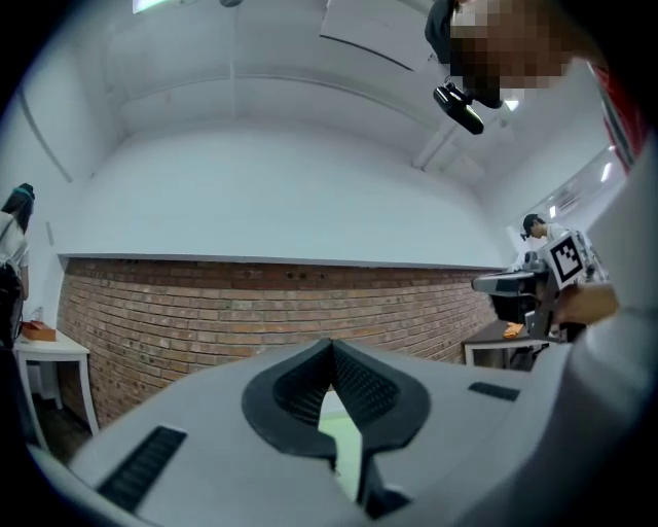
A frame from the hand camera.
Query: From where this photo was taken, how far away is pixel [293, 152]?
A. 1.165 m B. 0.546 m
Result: A.
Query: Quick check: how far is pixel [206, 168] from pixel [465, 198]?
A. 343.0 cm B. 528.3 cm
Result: A.
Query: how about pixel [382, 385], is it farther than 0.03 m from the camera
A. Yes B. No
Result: A.
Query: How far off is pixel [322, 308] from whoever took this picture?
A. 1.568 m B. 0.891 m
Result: B.
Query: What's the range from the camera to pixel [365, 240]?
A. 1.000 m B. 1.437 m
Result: A.
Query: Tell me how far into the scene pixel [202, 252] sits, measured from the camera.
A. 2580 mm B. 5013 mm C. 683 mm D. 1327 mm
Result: C.
